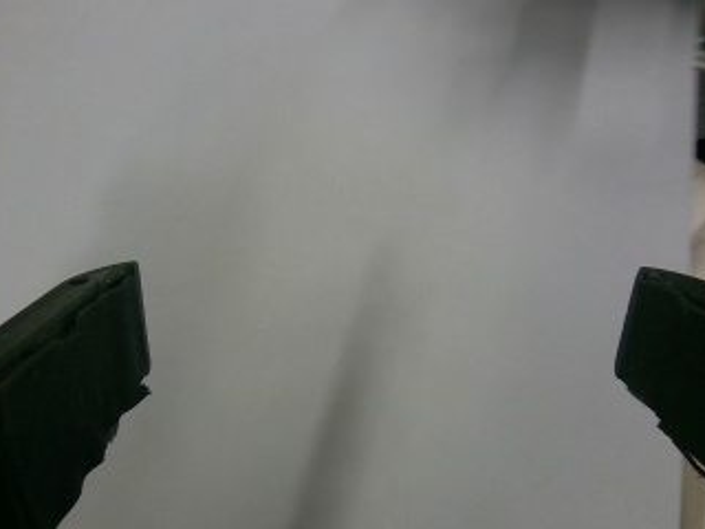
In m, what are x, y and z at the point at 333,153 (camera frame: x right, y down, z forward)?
(-0.009, -0.052, 0.223)

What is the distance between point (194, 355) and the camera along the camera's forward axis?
18.6cm

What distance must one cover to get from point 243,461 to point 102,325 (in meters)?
0.12

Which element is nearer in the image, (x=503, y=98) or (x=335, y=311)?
(x=335, y=311)

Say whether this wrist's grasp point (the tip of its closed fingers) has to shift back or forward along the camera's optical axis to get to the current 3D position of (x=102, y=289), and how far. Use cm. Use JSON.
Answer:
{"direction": "back", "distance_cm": 3.9}

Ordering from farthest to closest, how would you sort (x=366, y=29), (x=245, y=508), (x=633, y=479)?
(x=366, y=29), (x=633, y=479), (x=245, y=508)

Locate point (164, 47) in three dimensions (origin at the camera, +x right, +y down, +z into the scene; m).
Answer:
(-0.093, -0.107, 0.231)

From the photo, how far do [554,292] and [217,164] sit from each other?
16.1 cm

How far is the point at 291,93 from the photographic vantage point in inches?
9.11

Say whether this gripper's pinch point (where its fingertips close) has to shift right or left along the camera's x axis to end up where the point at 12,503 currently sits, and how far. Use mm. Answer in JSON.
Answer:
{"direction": "left", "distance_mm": 48}

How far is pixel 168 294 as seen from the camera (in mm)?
192

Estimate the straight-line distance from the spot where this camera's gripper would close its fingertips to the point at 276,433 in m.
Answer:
0.09

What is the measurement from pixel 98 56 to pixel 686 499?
0.33 metres

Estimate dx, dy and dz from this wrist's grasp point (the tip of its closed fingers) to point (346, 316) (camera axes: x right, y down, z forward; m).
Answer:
(-0.008, 0.014, 0.085)

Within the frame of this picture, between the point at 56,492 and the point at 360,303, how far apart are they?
14.6cm

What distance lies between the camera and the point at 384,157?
226mm

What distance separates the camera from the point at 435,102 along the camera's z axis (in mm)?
241

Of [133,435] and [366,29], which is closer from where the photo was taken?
[133,435]

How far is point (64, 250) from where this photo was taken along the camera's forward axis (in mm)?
193

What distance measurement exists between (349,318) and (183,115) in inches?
4.80

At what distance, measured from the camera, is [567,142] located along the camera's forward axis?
24.2 centimetres

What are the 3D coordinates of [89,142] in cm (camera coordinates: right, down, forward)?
(-11.8, -5.5, 21.0)

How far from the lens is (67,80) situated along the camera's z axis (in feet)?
0.72

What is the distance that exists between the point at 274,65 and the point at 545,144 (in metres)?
0.14

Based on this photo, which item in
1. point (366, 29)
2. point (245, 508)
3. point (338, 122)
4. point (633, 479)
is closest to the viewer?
point (245, 508)

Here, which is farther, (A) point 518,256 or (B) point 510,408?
(A) point 518,256

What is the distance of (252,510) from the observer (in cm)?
17.1
